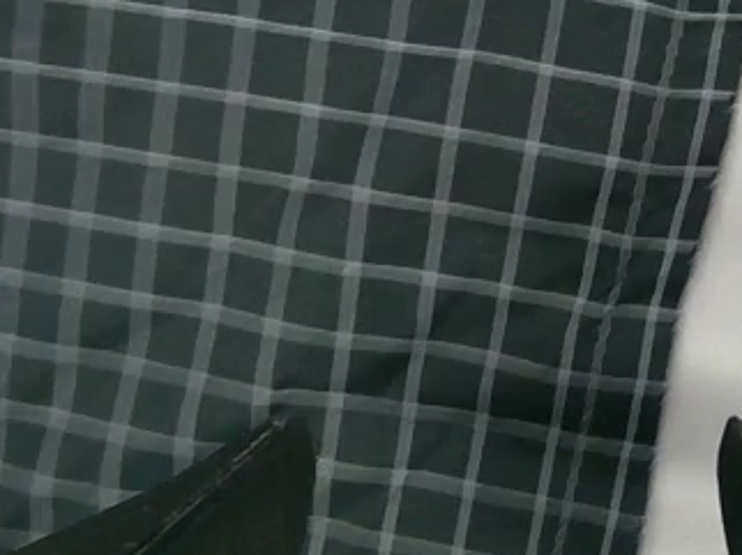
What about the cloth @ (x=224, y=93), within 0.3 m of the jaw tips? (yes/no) yes
